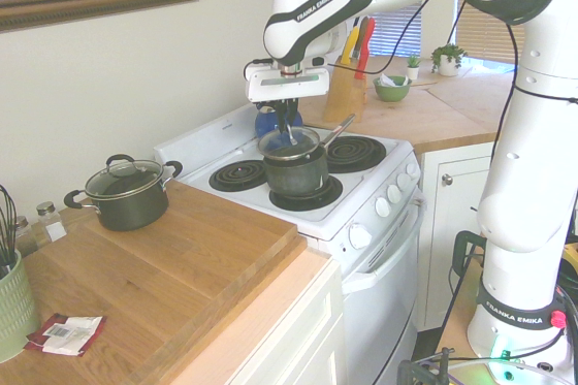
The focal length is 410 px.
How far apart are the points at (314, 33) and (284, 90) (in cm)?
26.0
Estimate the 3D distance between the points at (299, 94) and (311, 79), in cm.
4.3
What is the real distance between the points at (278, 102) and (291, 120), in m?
0.063
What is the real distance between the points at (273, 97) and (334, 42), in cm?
21.2
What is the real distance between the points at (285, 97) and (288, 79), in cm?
4.3
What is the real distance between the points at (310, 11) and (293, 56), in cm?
9.1
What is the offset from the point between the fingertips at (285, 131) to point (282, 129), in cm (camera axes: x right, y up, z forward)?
-0.7, 0.5, -1.9
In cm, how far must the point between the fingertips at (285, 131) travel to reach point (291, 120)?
4.0
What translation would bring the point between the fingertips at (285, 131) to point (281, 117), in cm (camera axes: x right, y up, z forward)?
-0.9, 3.4, -3.8
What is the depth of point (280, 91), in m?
0.959
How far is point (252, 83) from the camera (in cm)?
92.5
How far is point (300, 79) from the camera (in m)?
0.966
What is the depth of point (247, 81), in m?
0.934
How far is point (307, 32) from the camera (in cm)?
72.4
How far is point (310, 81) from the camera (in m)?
0.976
